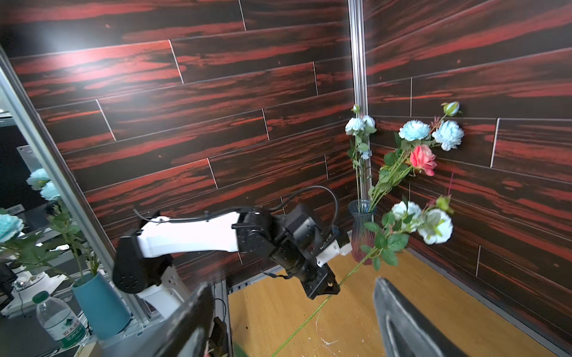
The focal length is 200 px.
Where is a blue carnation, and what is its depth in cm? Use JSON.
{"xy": [416, 129], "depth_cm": 53.7}
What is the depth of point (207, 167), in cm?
71.3
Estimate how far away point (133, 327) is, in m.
0.73
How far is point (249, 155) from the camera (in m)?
0.76
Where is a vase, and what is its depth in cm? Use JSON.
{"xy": [108, 315], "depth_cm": 70.3}
